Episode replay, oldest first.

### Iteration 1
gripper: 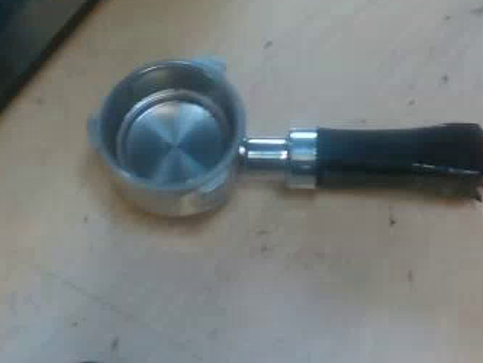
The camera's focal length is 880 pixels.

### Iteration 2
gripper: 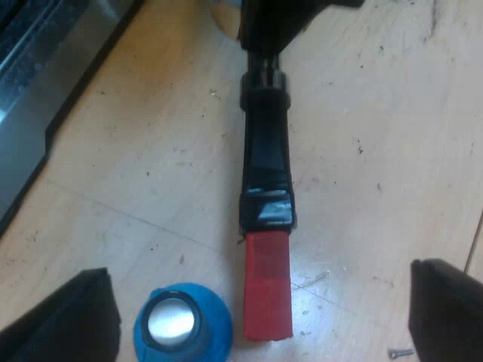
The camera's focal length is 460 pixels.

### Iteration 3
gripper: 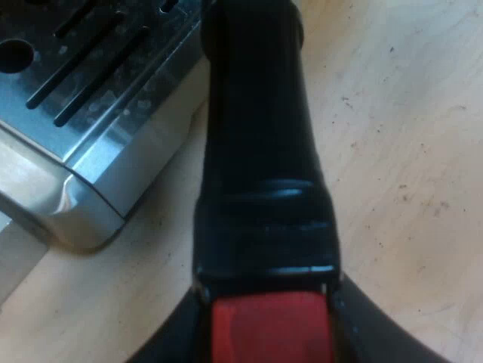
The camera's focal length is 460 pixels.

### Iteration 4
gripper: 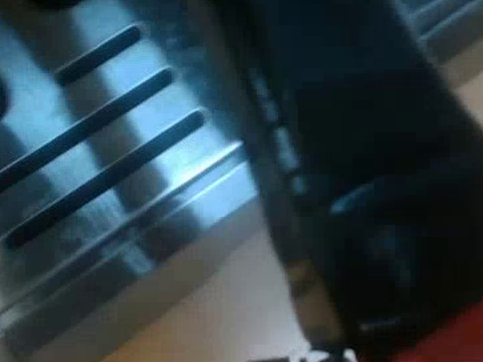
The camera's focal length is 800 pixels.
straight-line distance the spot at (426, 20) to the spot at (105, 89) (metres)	0.101
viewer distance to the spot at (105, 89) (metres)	0.236
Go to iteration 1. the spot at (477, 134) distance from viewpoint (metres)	0.370
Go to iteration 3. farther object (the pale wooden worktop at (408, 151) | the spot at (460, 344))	pale wooden worktop at (408, 151)
